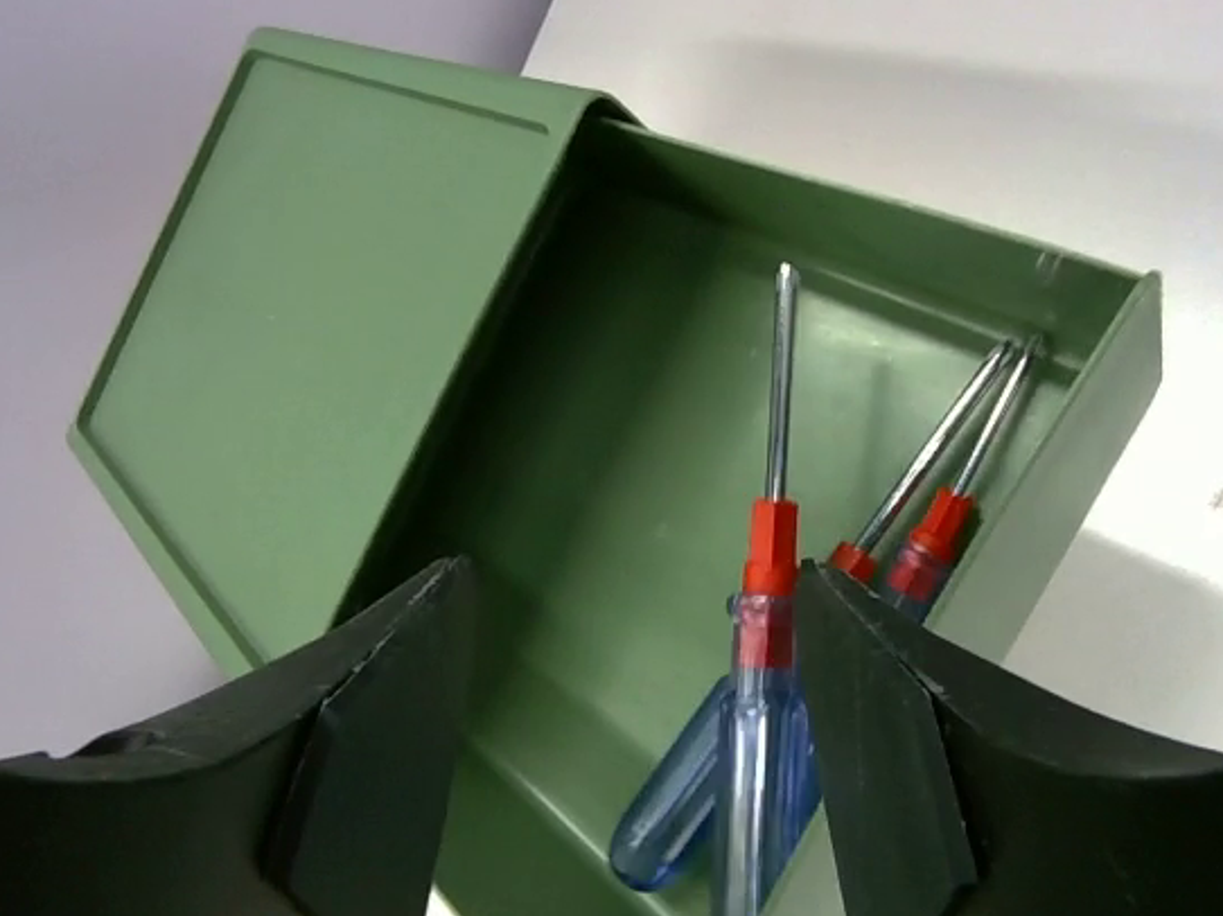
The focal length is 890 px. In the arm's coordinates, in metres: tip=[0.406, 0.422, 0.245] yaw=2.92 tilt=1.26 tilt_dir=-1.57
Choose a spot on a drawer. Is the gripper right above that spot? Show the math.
Drawer: at (594, 438)
Spot straight below the gripper: (1012, 681)
Offset right in the image ~ -0.077 m
Offset up in the image ~ 0.068 m
Image right, in the arm's axes = (cos(yaw), sin(yaw)) = (cos(2.92), sin(2.92)) = (-0.976, 0.220)
Image up, in the arm's axes = (-sin(yaw), cos(yaw)) = (-0.220, -0.976)
Move = offset right * image right + offset up * image up = -0.077 * (-0.976, 0.220) + 0.068 * (-0.220, -0.976) = (0.060, -0.083) m
Goal = tip + move = (0.406, 0.422) + (0.060, -0.083) = (0.466, 0.339) m
Distance to move = sqrt(0.060**2 + (-0.083)**2) = 0.102 m
Lined up (within 0.02 m)? 0.102 >= 0.02, so no
